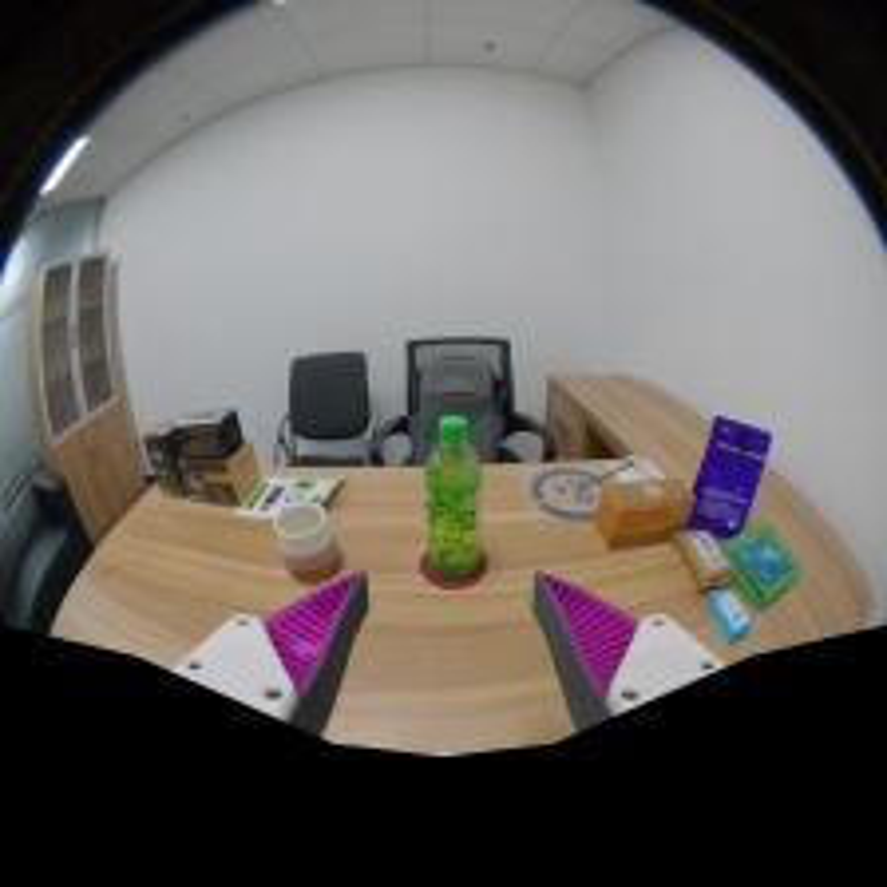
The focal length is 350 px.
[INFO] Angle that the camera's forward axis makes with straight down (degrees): 65
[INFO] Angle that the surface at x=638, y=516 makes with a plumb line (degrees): 2
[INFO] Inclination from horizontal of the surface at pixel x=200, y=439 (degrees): 87
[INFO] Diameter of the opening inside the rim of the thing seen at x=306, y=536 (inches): 2.6
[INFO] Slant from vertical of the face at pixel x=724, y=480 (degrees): 12
